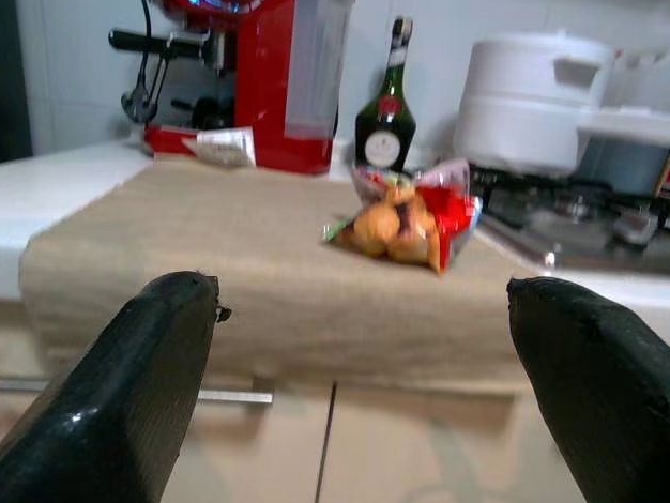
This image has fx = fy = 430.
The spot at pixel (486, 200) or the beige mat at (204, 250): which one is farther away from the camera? Farther: the spot at pixel (486, 200)
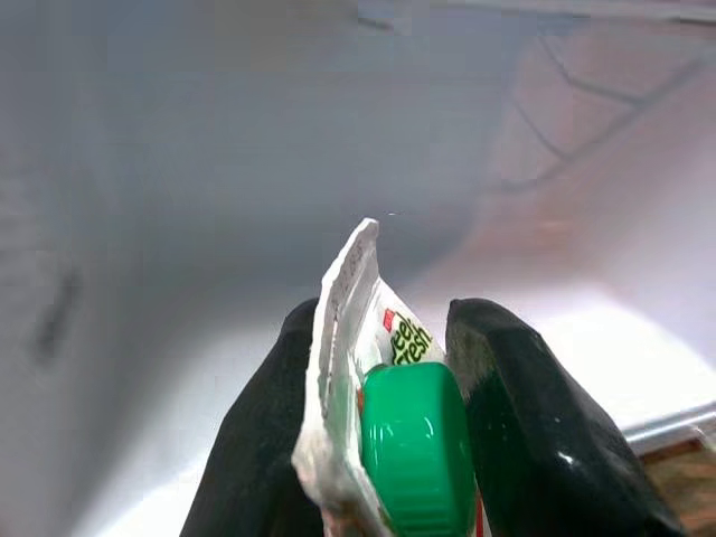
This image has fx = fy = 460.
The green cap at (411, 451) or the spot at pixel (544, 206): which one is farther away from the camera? Farther: the spot at pixel (544, 206)
